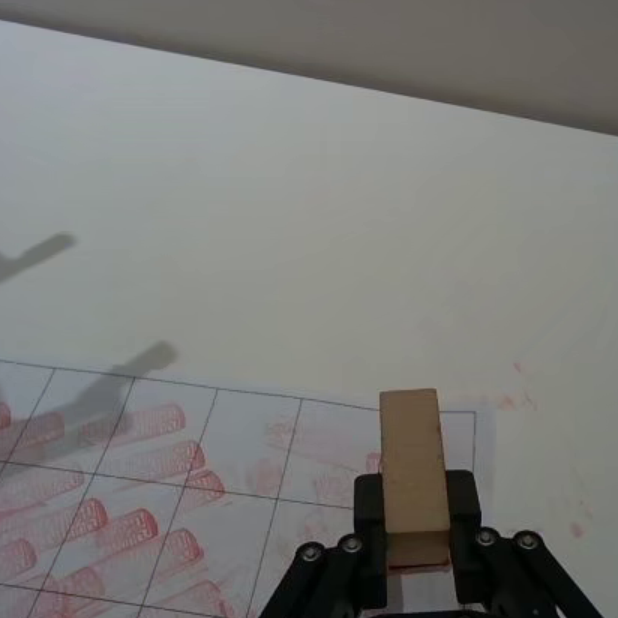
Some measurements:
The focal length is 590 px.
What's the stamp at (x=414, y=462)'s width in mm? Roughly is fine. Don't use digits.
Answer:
seventeen millimetres
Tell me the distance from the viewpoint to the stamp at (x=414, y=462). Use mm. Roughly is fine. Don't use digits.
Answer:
one hundred fifty-six millimetres
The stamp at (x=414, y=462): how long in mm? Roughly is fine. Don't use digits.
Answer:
forty-eight millimetres
